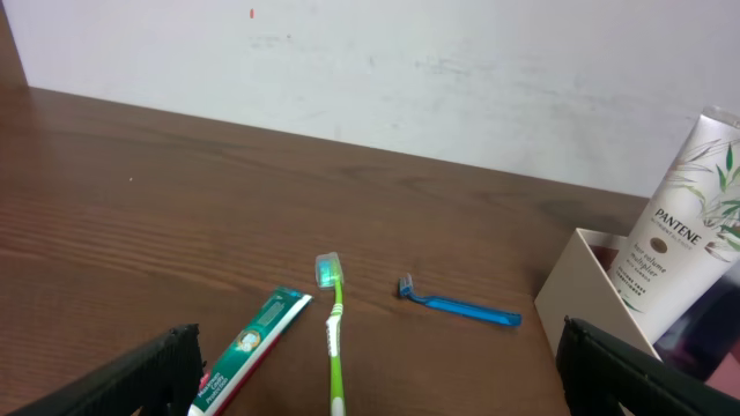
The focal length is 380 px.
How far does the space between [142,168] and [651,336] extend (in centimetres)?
52.3

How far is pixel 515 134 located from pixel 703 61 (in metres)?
0.266

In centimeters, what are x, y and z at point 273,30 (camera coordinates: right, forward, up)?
(-14.1, 52.7, 25.2)

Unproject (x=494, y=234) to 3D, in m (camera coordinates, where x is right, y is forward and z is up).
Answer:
(0.149, 0.461, -0.031)

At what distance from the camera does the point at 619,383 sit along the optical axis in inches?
2.72

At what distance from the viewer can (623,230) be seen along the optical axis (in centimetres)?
52.7

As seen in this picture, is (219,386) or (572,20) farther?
(572,20)

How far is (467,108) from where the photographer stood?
0.573 m

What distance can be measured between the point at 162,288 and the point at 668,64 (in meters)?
0.687

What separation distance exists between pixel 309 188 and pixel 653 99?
524 millimetres

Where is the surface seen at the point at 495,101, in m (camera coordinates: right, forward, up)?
(0.185, 0.566, 0.163)

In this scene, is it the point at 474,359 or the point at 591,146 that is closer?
the point at 474,359

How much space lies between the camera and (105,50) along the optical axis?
0.552 metres

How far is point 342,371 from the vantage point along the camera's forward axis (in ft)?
0.883

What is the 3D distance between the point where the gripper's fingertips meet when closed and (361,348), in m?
0.206

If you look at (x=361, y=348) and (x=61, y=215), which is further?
(x=61, y=215)

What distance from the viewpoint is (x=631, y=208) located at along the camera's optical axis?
59.6 cm

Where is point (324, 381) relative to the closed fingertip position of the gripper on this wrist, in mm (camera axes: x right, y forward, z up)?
(-33, 164, -86)

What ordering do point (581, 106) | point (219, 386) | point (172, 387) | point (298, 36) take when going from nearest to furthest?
1. point (172, 387)
2. point (219, 386)
3. point (298, 36)
4. point (581, 106)

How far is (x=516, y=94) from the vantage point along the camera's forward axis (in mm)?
559

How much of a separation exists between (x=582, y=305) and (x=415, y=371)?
0.450ft

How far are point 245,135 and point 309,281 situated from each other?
0.320 metres

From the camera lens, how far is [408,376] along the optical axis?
0.275m

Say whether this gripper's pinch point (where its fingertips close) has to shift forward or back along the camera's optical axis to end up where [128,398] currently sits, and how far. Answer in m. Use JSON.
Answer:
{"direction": "back", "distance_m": 0.023}

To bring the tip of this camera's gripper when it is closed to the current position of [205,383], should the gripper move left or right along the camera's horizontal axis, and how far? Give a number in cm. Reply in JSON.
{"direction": "left", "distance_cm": 9.9}

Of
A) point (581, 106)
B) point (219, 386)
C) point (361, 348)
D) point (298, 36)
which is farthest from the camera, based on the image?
point (581, 106)

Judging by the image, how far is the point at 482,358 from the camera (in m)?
0.300
